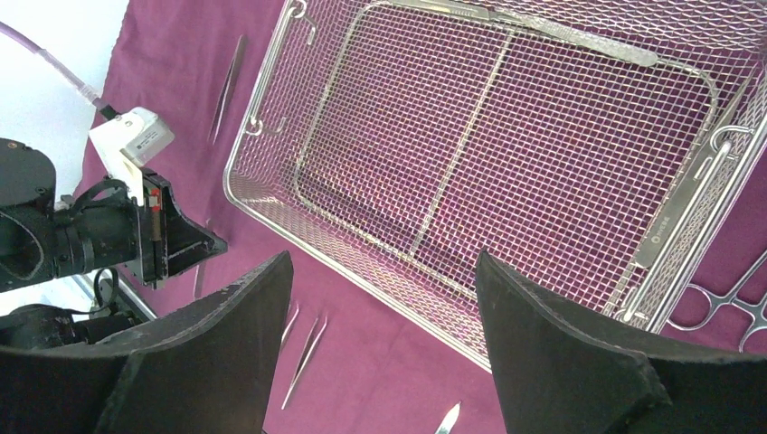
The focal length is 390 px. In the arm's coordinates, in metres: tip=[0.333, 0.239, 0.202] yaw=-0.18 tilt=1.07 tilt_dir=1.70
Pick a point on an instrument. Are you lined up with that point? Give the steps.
Instrument: pixel (717, 300)
Where the gripper would land if lowered straight down: (493, 258)
Offset right in the image: about 0.141 m
Offset up in the image: about -0.026 m
Image right, in the arm's axes = (cos(yaw), sin(yaw)) = (cos(-0.18), sin(-0.18)) = (0.984, -0.179)
Image up, in the arm's axes = (-sin(yaw), cos(yaw)) = (0.179, 0.984)
Move = offset right * image right + offset up * image up = 0.141 * (0.984, -0.179) + (-0.026) * (0.179, 0.984) = (0.134, -0.051) m
Target = tip + move = (0.333, 0.239) + (0.134, -0.051) = (0.467, 0.188) m
Distance to move = sqrt(0.134^2 + (-0.051)^2) = 0.143 m
Lined up (within 0.02 m)? 0.143 >= 0.02, so no
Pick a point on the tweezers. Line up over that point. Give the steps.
Tweezers: pixel (227, 90)
Where the gripper would land if lowered straight down: (493, 258)
Offset right in the image: about -0.305 m
Offset up in the image: about 0.196 m
Image right, in the arm's axes = (cos(yaw), sin(yaw)) = (cos(-0.18), sin(-0.18)) = (0.984, -0.179)
Image up, in the arm's axes = (-sin(yaw), cos(yaw)) = (0.179, 0.984)
Move = offset right * image right + offset up * image up = -0.305 * (0.984, -0.179) + 0.196 * (0.179, 0.984) = (-0.265, 0.247) m
Target = tip + move = (0.333, 0.239) + (-0.265, 0.247) = (0.068, 0.486) m
Distance to move = sqrt((-0.265)^2 + 0.247^2) = 0.362 m
Lined up already (within 0.02 m)? 0.362 >= 0.02, so no
